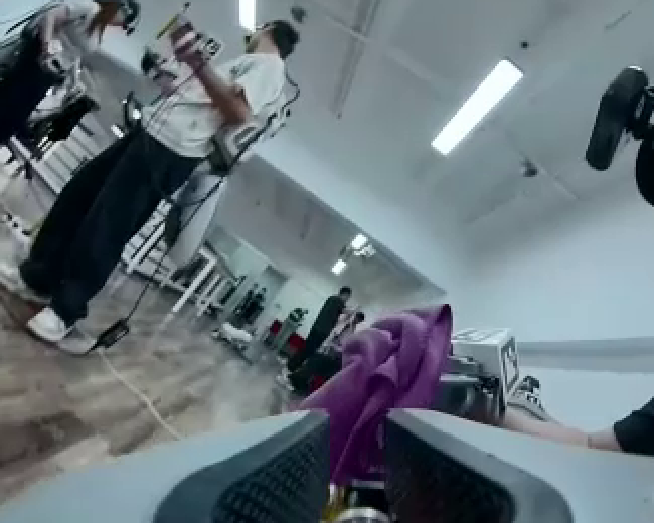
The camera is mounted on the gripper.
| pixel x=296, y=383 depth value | 3.48 m |
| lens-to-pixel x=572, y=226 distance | 2.34 m |
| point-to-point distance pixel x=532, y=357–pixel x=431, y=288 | 1.96 m |
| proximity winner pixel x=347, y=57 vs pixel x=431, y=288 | pixel x=347, y=57 |
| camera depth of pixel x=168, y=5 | 3.53 m |
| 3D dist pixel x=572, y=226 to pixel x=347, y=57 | 3.01 m |
